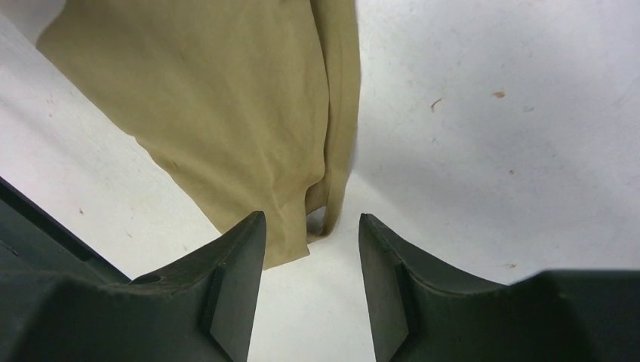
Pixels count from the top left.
Determine the axial distance between the fingertips and the olive cloth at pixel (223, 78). In cm, please.
8.3 cm

How much left-right adjustment before the fingers are lined up with the olive cloth in cm?
5.1 cm to the left

